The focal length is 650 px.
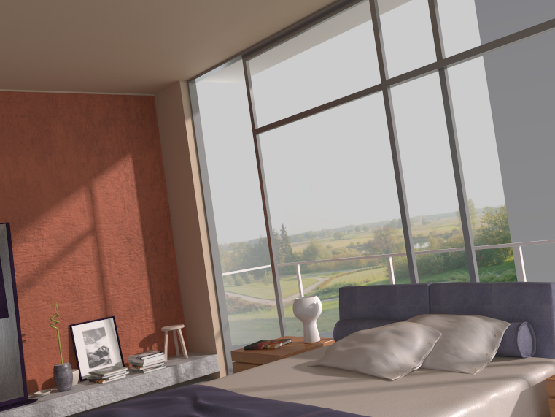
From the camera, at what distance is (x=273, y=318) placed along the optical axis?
77.4 ft

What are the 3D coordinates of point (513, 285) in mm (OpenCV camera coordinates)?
(1336, 437, 3607)

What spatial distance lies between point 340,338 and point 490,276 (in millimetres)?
20423

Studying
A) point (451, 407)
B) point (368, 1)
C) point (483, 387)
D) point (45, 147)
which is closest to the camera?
point (451, 407)

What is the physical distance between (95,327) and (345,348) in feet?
11.7

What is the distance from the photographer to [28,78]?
6073mm

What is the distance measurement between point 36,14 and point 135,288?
10.5ft

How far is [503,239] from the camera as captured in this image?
76.9 ft

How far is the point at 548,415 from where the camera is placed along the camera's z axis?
10.2ft

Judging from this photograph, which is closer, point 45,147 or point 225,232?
point 45,147

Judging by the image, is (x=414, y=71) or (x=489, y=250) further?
(x=489, y=250)

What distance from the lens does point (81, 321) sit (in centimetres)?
651

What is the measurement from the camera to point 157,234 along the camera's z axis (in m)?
7.13

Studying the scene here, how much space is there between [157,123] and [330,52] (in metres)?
17.6

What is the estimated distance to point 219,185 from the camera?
938 inches

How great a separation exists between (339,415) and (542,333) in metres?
1.34

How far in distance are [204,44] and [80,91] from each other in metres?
1.74

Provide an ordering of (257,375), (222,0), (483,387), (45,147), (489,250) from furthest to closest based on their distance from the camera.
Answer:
(489,250)
(45,147)
(222,0)
(257,375)
(483,387)

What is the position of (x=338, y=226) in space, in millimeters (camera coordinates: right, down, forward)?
(2223, 668, 23636)

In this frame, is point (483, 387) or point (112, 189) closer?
point (483, 387)

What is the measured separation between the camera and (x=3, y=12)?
4.46m

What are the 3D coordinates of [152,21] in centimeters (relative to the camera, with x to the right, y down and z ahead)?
(-96, -143, 500)

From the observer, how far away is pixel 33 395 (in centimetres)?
600
